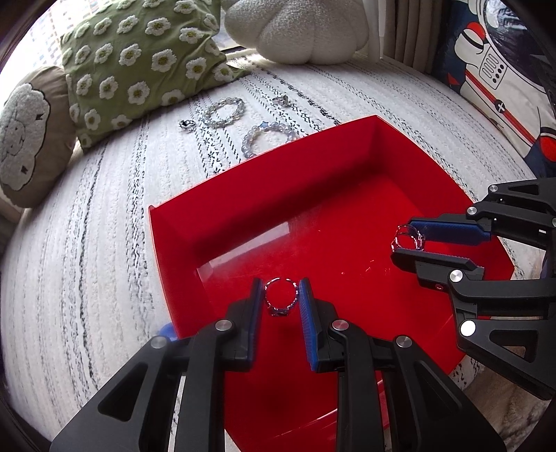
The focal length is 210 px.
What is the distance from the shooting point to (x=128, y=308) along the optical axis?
0.151 metres

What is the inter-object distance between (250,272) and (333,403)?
0.115 m

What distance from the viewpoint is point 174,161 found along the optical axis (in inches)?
9.25

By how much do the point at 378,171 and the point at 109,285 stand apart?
0.296 meters

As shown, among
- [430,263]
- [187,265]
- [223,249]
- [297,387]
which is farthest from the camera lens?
[223,249]

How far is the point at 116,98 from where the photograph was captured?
255 mm

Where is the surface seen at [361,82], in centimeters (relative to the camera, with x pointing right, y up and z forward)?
(15.9, 28.1, 30.9)

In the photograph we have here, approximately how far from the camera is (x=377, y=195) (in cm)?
17.9

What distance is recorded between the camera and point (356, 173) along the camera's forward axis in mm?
193

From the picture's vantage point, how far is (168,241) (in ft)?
0.429

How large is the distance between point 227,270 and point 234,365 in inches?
3.86

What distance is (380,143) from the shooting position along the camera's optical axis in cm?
17.2

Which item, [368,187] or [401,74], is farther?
[401,74]

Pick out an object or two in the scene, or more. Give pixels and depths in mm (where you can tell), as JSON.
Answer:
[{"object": "silver ring", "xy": [280, 310]}, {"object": "red tray", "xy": [243, 181], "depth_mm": 150}, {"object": "green daisy cushion", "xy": [139, 63]}]

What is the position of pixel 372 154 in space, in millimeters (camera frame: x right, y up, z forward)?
(95, 76, 190)

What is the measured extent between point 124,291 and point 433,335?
0.882 feet

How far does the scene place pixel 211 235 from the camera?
0.555 feet

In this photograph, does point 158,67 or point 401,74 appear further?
point 401,74
